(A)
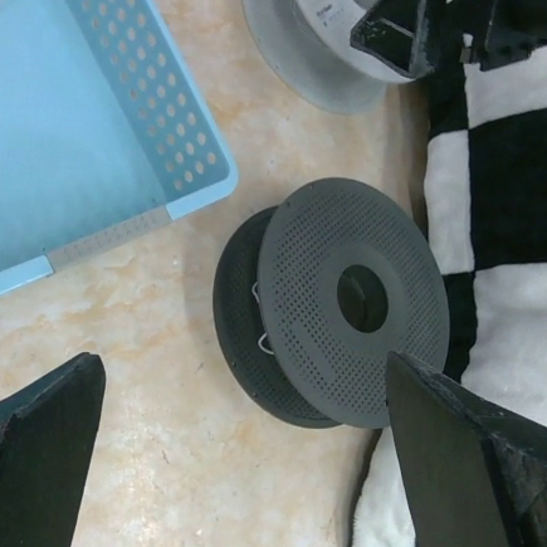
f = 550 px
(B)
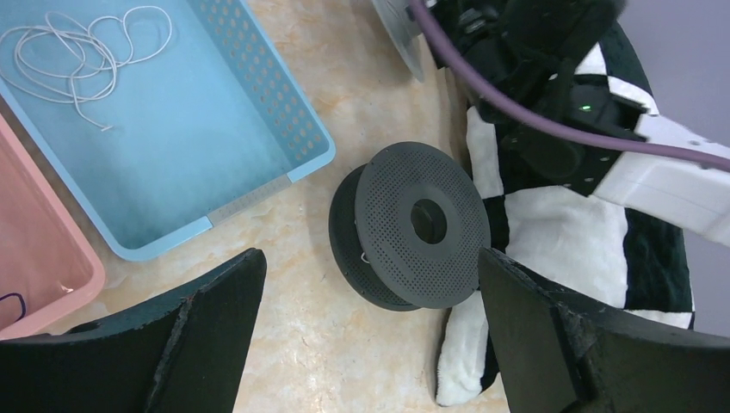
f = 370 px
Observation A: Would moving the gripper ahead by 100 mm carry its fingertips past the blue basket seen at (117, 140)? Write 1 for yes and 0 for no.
0
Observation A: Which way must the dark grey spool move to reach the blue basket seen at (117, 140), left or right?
left
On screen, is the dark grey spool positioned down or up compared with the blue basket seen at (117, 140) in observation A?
down
